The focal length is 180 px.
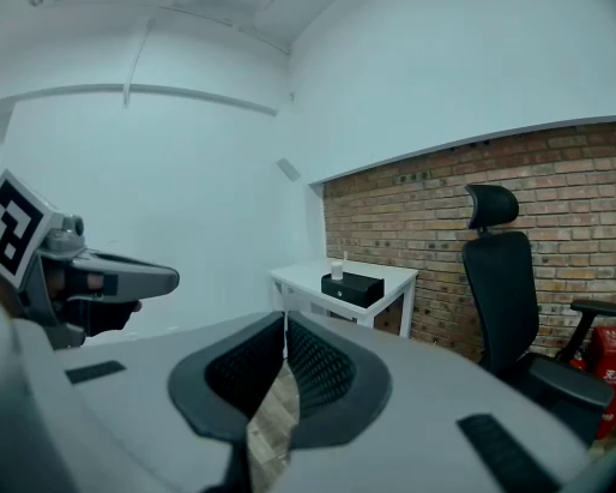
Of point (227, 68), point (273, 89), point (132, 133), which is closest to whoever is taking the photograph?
point (132, 133)

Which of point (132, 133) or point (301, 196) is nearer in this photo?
point (132, 133)

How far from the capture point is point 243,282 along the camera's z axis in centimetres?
130.5

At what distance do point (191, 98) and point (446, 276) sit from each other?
6.682 feet

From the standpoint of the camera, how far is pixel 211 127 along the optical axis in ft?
3.42

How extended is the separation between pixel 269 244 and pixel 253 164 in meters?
0.65

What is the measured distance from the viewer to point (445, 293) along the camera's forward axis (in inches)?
36.22

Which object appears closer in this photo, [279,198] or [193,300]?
[193,300]

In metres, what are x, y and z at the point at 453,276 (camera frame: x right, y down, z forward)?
(0.807, 0.180, 0.877)

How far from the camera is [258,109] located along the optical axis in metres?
1.26

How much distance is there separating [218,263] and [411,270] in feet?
4.12

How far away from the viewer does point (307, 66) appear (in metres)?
1.20

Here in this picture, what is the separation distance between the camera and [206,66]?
34.57 inches

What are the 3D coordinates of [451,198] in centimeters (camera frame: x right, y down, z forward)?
(78.0, -23.9, 83.3)

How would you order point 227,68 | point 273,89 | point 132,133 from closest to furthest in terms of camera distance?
point 132,133
point 227,68
point 273,89

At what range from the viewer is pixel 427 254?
983 millimetres

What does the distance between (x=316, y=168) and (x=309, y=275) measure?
2.740 ft

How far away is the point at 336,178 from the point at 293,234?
1.968 feet

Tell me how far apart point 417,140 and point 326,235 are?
1024 millimetres

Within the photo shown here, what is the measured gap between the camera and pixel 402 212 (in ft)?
3.51

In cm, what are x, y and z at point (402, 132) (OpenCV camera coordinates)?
(52.9, -60.6, 82.9)

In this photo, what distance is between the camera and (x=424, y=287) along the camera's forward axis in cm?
101.3

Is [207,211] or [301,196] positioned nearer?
[207,211]
